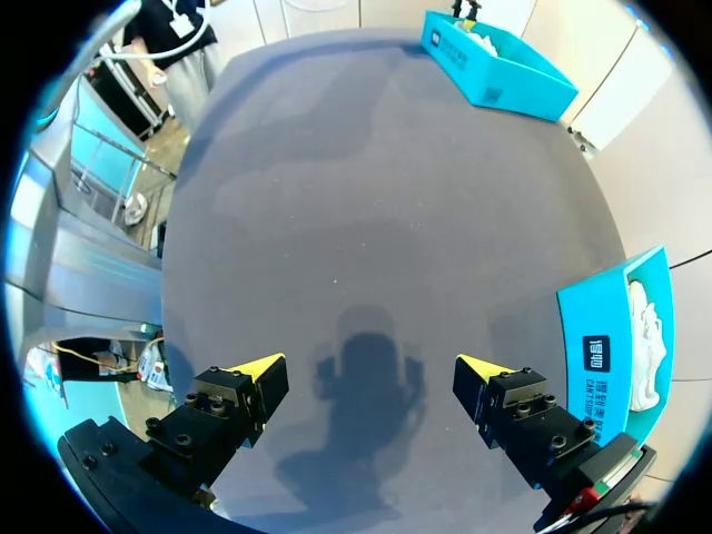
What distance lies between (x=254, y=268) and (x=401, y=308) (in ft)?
0.665

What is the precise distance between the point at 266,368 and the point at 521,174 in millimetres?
462

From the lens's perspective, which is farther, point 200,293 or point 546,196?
point 546,196

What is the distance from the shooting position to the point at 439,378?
26.5cm

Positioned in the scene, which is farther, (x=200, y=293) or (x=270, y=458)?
(x=200, y=293)

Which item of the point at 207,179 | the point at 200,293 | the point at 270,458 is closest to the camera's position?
the point at 270,458

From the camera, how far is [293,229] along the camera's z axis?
30.5 centimetres

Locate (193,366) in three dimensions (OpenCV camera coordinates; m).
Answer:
(-0.269, 0.140, 0.258)

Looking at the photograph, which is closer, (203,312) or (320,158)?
(203,312)

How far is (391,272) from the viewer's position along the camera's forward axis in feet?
0.963

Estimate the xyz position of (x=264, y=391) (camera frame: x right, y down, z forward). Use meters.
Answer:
(-0.046, 0.051, 0.085)

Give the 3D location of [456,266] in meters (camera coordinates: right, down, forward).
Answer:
(0.113, -0.010, 0.296)

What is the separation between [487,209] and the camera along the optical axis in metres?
0.317

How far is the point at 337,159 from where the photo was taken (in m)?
0.331

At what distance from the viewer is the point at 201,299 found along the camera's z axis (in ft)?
0.920

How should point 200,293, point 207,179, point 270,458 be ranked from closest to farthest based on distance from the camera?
point 270,458 → point 200,293 → point 207,179

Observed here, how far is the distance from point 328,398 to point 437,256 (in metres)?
0.230

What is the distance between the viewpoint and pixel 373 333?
27.7cm

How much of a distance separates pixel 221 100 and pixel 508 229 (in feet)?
2.332

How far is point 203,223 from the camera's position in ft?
1.008

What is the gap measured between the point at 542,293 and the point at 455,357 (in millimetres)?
174

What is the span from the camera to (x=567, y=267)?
29.9 cm

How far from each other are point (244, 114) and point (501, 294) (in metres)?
0.596
